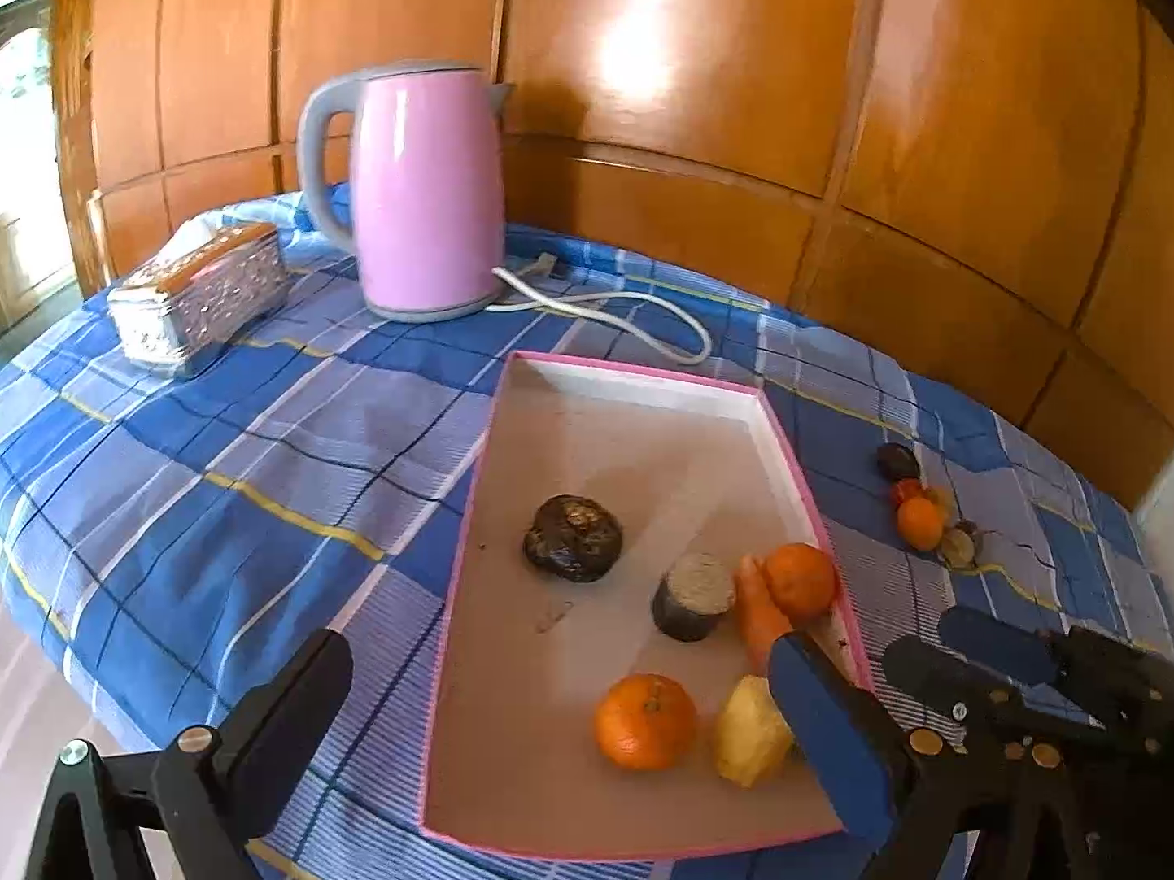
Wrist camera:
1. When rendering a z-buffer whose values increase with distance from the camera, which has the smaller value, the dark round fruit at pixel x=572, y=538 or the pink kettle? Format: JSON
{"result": "the dark round fruit"}
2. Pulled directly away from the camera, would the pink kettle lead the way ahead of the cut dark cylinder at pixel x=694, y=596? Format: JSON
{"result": "yes"}
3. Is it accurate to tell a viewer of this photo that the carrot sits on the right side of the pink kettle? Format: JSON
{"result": "yes"}
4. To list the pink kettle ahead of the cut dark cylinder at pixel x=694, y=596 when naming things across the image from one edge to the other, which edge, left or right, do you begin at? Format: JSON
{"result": "left"}
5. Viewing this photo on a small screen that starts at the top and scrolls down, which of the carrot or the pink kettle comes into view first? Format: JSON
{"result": "the pink kettle"}
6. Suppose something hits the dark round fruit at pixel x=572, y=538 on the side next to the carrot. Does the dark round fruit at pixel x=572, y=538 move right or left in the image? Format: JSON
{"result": "left"}
